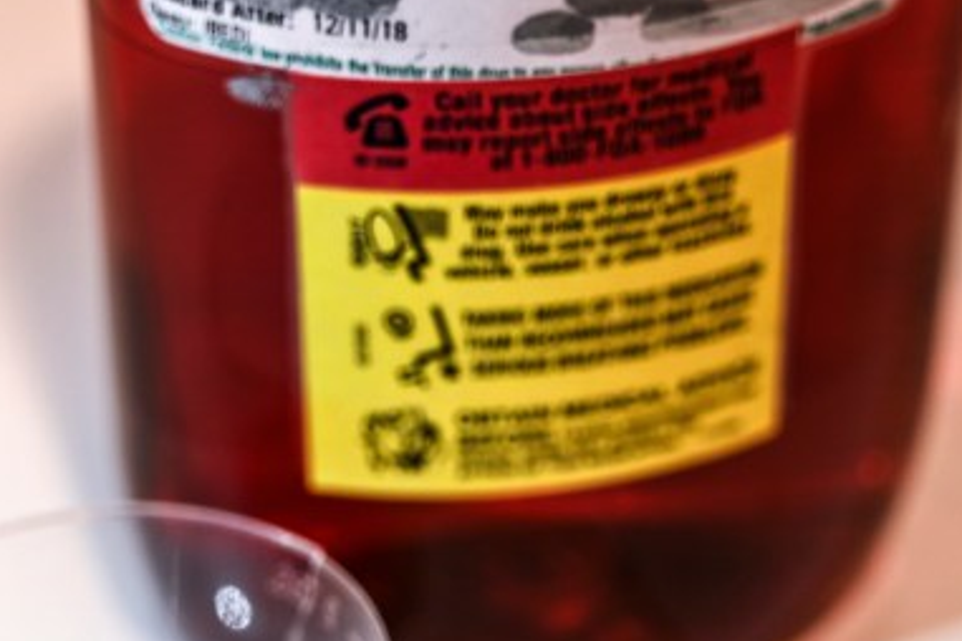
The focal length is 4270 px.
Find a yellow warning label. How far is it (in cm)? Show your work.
Position in the image: (541, 329)
Opposite edges: (304, 369), (783, 278)
Size in pixels = sqrt((783 - 304)^2 + (369 - 278)^2) = 488 px
Physical size ≈ 3.4 cm
Depth = focal length * physical size / size in pixels = 4270 * 3.4 / 488 = 29.8 cm
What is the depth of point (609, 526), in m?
0.308
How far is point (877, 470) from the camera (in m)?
0.322
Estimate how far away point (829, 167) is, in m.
0.302
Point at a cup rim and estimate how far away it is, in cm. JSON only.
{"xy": [77, 521], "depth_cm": 30.7}
